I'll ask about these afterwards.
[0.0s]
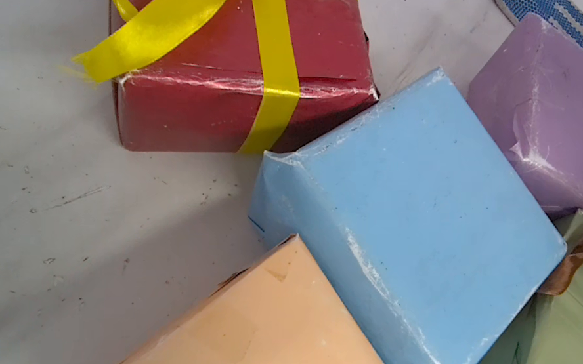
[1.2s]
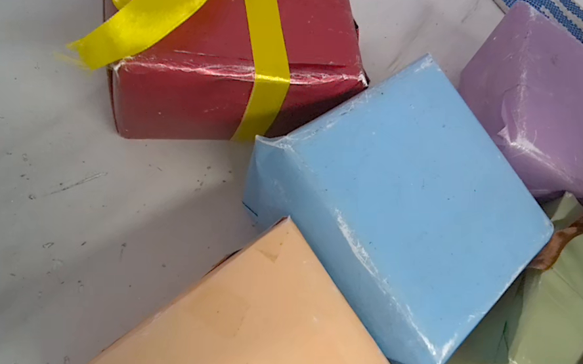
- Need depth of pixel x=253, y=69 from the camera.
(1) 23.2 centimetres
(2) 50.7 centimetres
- 1
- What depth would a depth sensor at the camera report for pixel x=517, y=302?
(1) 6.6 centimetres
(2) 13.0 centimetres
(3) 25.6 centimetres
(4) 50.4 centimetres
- 3
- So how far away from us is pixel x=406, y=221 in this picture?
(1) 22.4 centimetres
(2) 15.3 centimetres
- 1
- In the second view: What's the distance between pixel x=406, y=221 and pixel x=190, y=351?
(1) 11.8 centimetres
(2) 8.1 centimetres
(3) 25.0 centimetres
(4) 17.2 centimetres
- 1
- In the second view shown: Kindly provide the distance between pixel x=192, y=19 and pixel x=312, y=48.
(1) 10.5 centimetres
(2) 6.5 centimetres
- 2
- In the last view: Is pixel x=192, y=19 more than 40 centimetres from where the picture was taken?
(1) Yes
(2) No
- 2
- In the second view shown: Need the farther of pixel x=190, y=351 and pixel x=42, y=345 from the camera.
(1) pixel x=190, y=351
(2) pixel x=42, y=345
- 2
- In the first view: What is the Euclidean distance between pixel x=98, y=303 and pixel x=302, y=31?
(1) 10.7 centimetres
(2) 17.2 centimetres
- 2
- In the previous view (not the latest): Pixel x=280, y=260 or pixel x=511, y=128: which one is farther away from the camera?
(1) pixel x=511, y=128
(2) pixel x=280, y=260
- 1
